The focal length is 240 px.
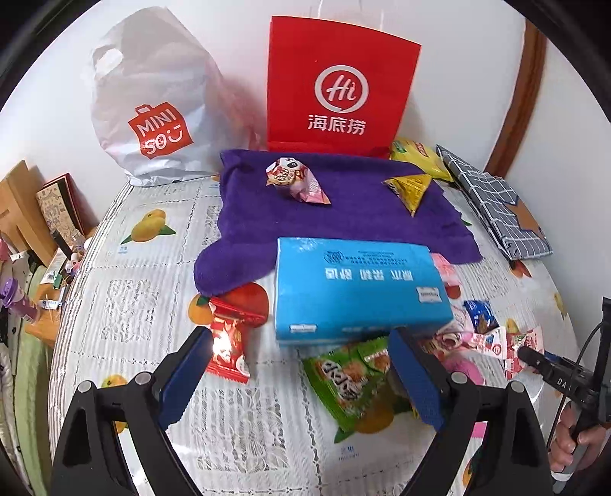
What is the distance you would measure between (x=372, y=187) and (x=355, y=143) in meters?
0.085

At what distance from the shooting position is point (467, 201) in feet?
1.346

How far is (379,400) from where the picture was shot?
17.4 centimetres

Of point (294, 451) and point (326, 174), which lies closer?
point (294, 451)

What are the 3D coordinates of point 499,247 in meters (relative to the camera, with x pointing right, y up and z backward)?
(0.369, 0.033, -0.323)

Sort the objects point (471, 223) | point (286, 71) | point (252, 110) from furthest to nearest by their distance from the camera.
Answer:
point (252, 110) → point (471, 223) → point (286, 71)

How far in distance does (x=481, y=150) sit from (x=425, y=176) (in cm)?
46.8

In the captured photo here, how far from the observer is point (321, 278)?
181mm

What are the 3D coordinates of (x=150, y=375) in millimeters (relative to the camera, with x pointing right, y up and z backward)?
(-56, -40, -66)

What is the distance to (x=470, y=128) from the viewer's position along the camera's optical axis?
442 millimetres

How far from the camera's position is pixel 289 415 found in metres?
0.166

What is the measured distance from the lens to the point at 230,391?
0.174 m

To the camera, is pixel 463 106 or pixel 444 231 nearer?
pixel 444 231

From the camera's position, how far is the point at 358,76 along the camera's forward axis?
0.264 m

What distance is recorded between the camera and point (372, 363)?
0.157m

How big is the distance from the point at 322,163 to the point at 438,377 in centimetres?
37.1

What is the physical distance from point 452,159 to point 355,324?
0.474m

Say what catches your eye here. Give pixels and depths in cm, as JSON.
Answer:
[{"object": "blue tissue box", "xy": [354, 286], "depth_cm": 18.0}, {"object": "green snack packet", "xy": [347, 377], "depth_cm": 16.1}, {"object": "purple towel", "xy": [343, 213], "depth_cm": 32.1}, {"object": "red paper bag", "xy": [336, 84], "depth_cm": 27.6}]
